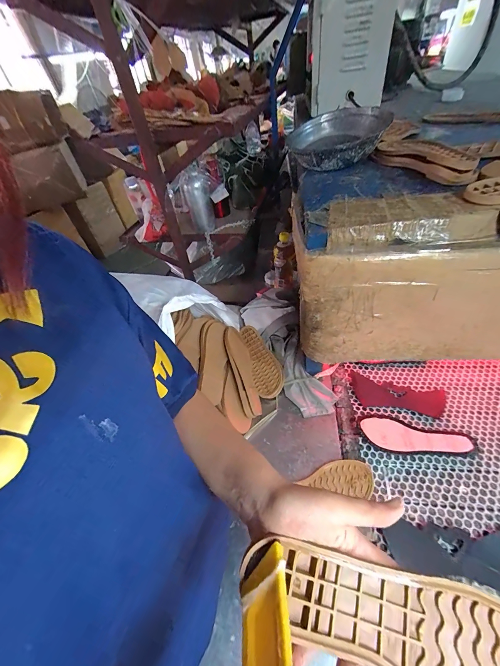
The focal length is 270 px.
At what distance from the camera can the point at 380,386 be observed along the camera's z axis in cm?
69.7

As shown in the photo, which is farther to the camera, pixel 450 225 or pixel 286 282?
pixel 286 282

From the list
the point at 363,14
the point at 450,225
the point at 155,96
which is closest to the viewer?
the point at 450,225

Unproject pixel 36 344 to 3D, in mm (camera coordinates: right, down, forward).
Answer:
(-134, 7, 171)

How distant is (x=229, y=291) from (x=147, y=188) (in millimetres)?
516

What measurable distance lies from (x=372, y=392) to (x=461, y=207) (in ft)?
1.424

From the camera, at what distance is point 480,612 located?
7.37 inches

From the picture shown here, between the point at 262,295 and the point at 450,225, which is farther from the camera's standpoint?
the point at 262,295

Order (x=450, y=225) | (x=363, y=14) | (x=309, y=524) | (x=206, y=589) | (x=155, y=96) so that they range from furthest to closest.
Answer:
(x=363, y=14)
(x=155, y=96)
(x=450, y=225)
(x=206, y=589)
(x=309, y=524)

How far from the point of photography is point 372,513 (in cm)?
19.8

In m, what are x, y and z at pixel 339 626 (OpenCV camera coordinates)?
(0.062, 0.202, 0.187)

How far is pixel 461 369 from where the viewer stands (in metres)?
0.690

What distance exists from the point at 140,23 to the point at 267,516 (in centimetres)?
94.4

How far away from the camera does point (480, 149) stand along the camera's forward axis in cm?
52.5

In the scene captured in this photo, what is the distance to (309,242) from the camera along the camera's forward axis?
1.443 ft

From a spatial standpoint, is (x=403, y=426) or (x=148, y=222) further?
(x=148, y=222)

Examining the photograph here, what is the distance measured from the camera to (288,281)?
2.889ft

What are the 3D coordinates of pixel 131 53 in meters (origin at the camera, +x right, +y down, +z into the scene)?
(-0.279, -0.659, 0.641)

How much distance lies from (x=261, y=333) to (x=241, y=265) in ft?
1.751

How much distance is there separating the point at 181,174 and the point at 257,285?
1.716 ft

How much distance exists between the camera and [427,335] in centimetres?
52.5

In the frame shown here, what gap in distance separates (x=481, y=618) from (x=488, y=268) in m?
0.427

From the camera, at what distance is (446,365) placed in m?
0.707
